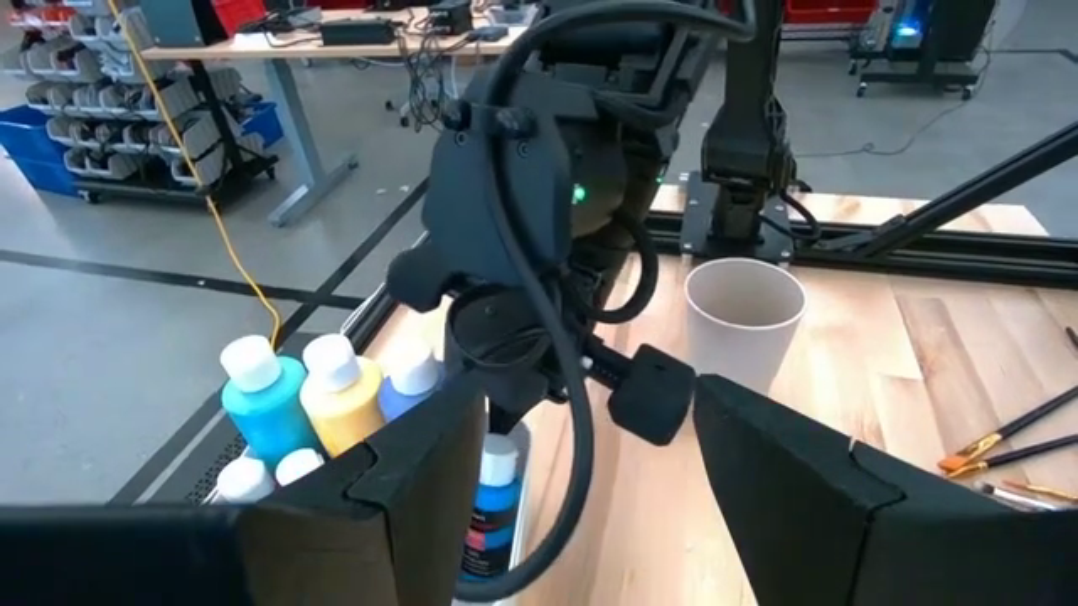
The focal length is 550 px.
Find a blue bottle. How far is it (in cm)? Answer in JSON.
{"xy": [260, 394], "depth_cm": 31.9}
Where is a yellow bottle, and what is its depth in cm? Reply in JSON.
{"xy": [339, 393], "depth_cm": 31.5}
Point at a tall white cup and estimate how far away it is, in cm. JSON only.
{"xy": [747, 297], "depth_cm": 42.9}
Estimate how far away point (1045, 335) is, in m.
0.508
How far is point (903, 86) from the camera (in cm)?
340.4
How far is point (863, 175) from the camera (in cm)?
254.0
